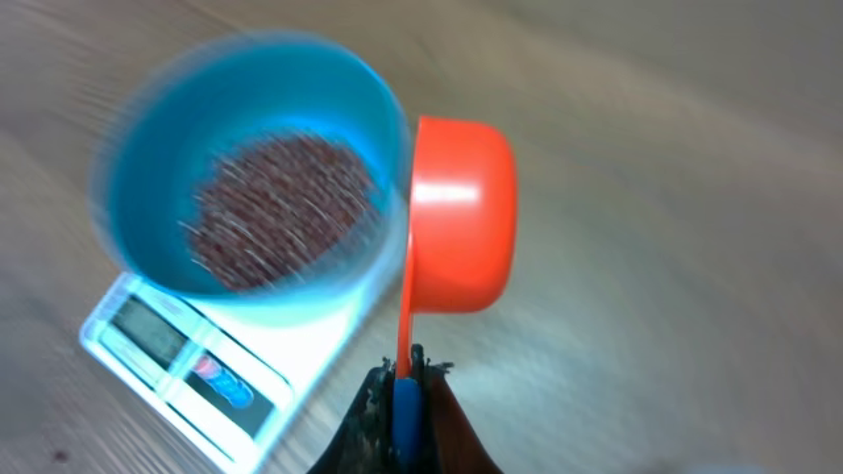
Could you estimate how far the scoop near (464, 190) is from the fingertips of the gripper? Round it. 5 cm, roughly.
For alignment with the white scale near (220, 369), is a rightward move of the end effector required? no
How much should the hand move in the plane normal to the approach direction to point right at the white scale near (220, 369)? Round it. The gripper should go 13 cm to the left and 12 cm down.
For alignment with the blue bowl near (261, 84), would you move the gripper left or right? Confirmed: left.
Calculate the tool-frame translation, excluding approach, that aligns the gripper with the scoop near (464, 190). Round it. To center the scoop near (464, 190) on the tool axis, the gripper moves 1 cm to the right and 4 cm up.
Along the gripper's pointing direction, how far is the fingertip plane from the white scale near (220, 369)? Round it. Approx. 14 cm.
